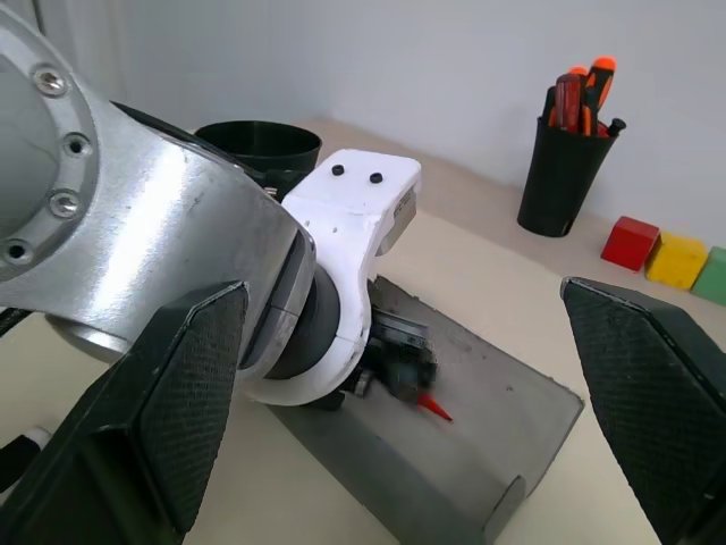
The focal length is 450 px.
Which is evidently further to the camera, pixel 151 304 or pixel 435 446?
pixel 435 446

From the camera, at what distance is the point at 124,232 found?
4.13 inches

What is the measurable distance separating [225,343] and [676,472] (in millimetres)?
77

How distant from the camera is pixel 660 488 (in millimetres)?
69

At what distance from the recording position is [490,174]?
0.63 meters

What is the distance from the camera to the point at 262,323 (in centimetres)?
12.7

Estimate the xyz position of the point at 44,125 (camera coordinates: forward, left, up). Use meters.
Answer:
(0.096, 0.068, 0.032)

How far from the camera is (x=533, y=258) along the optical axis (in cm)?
44.6

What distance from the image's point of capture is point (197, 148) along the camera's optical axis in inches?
4.37

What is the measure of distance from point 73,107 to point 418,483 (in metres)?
0.19

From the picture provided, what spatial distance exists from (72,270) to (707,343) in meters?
0.12

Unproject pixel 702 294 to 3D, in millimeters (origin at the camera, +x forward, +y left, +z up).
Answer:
(415, -323, -21)

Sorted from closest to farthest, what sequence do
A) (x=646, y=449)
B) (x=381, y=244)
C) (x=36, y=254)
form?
(x=646, y=449), (x=36, y=254), (x=381, y=244)

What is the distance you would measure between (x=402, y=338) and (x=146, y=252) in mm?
120

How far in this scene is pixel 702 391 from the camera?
0.06 m

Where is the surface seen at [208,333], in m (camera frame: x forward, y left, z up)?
(0.078, 0.026, -0.011)

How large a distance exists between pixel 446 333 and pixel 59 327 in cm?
20.6

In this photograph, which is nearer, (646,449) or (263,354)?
(646,449)

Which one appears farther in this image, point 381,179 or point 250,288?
point 381,179

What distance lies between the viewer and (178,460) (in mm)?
67

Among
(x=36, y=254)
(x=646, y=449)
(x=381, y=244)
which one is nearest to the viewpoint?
(x=646, y=449)

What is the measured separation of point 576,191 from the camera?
1.518ft

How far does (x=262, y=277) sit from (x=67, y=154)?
0.174 feet
